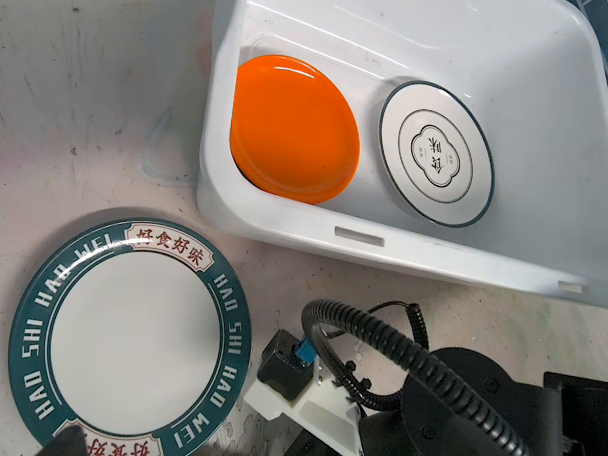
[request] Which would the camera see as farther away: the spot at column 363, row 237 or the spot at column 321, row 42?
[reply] The spot at column 321, row 42
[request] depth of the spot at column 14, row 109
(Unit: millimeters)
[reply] 303 mm
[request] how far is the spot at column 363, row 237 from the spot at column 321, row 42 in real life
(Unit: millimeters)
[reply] 300 mm
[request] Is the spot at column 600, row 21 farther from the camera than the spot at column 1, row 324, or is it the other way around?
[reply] The spot at column 600, row 21
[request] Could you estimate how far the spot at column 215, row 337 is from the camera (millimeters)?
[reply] 336 mm
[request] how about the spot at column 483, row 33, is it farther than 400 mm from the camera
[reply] Yes
